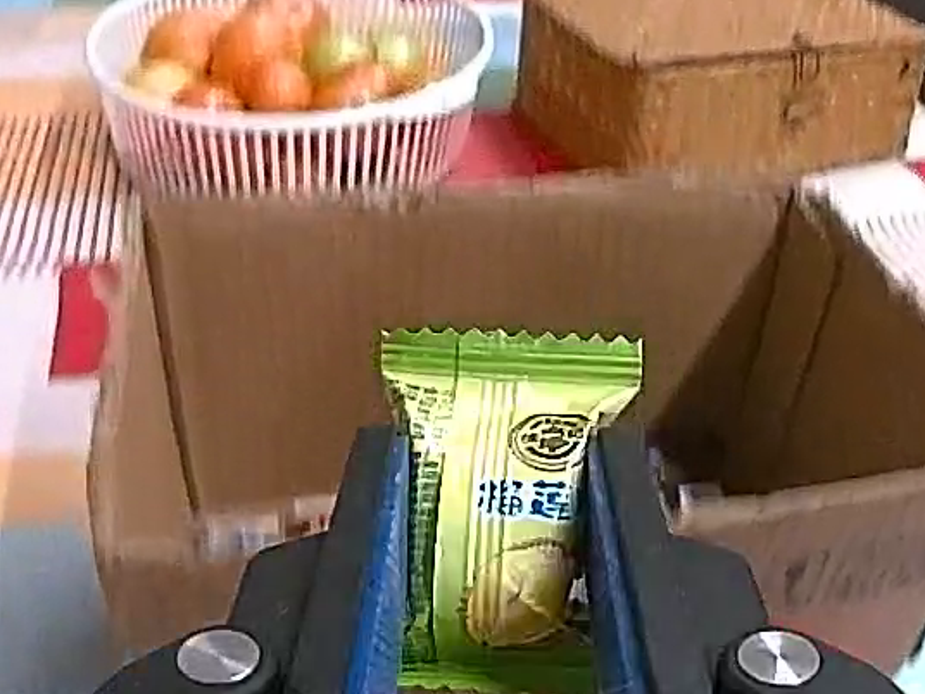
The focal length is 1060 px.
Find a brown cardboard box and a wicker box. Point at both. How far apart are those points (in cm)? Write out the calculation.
Brown cardboard box: pixel (789, 368), depth: about 38.0 cm
Wicker box: pixel (751, 71), depth: about 62.7 cm
Difference across the image: about 14.5 cm
Depth difference = 62.7 - 38.0 = 24.7 cm
Straight-line distance = sqrt(difference across the image^2 + depth difference^2) = sqrt(14.5^2 + 24.7^2) = 28.6 cm
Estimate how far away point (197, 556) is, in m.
0.211
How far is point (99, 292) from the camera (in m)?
0.532
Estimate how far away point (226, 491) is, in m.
0.396
